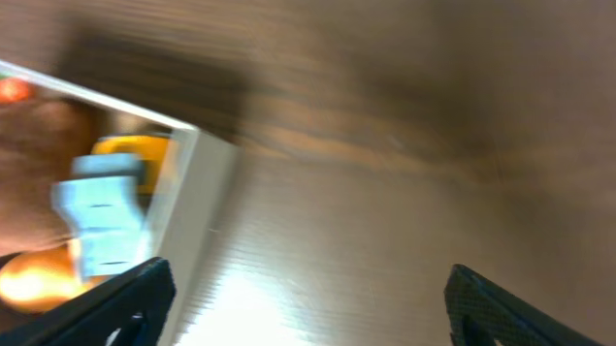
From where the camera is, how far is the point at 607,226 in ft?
0.84

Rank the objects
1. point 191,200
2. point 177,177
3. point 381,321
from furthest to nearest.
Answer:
point 381,321, point 191,200, point 177,177

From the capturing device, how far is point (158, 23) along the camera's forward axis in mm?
273

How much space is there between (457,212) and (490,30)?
15.7 centimetres

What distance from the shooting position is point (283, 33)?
0.27m

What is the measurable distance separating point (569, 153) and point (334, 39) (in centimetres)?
21.7

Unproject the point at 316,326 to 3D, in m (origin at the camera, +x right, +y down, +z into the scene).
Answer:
(0.007, 0.126, 0.258)

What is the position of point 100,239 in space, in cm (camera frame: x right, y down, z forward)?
(-13.2, 4.3, 19.7)

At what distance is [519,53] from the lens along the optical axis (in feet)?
0.87

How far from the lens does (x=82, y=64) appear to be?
0.27 meters

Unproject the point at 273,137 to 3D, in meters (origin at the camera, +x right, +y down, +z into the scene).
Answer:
(-0.029, -0.030, 0.267)

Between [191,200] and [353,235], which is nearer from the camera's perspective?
[191,200]

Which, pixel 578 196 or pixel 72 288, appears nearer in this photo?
pixel 72 288

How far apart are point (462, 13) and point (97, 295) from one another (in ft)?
1.03

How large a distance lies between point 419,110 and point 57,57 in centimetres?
32.0

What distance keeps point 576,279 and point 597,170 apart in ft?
0.30

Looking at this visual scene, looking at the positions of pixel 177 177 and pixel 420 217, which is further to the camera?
pixel 420 217

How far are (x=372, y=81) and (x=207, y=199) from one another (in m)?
0.17

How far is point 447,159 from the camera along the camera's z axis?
262 millimetres

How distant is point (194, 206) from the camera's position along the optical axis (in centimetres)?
21.5

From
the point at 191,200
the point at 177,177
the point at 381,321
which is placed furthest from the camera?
the point at 381,321

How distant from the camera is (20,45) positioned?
0.28 metres

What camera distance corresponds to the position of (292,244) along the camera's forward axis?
262mm
